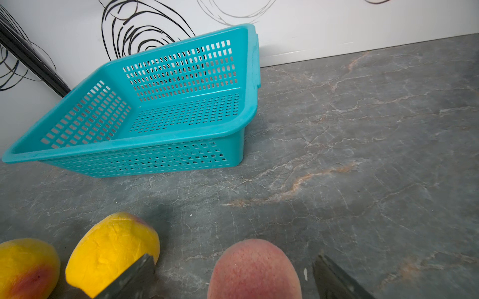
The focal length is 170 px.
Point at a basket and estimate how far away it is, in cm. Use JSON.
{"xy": [160, 112], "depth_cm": 39.3}
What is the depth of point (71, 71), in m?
0.590
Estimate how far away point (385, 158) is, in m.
0.206
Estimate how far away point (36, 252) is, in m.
0.191
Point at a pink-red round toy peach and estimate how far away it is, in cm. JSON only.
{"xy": [253, 271], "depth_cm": 11.4}
